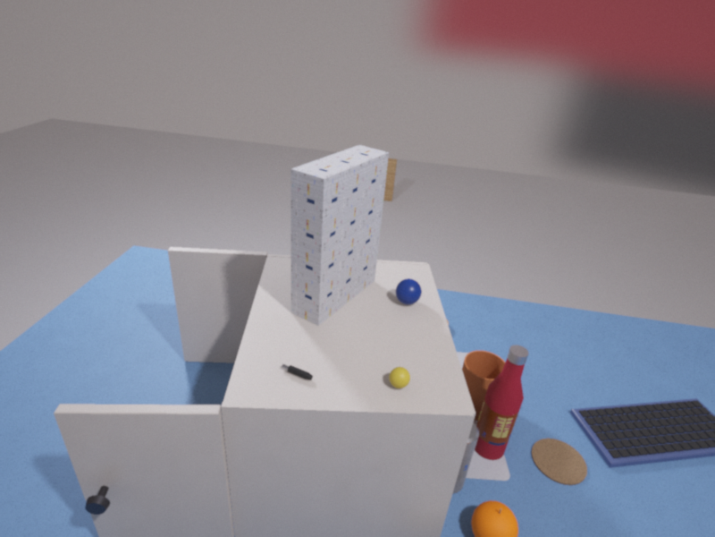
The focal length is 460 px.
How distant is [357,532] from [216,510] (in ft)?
0.679

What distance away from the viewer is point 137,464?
0.570m

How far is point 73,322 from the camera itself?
1077 millimetres

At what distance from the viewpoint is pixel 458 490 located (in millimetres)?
766

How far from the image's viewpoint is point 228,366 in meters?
0.989

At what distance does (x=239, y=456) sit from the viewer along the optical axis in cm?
58.9

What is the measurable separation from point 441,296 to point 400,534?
70.3 centimetres

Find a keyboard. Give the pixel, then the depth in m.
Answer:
(649, 431), 0.899 m

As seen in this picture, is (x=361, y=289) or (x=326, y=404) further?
(x=361, y=289)

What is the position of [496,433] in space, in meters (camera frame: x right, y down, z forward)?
(0.241, 0.286, 0.798)

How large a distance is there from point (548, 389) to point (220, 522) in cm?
71.0

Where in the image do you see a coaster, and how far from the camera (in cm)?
[559,462], 83.5 cm

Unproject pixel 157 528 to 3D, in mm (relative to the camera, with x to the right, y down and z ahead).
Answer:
(-278, 362, 641)

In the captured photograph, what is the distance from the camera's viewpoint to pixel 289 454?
58.9 cm

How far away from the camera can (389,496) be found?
0.638m

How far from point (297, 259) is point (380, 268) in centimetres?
23.2

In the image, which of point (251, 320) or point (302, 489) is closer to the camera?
point (302, 489)

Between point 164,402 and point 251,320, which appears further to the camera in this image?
point 164,402

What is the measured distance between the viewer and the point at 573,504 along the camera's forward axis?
769 mm

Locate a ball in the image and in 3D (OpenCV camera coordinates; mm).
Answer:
[408,291], at (82, 36, 730)

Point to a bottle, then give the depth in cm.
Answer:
(501, 406), 76.7 cm
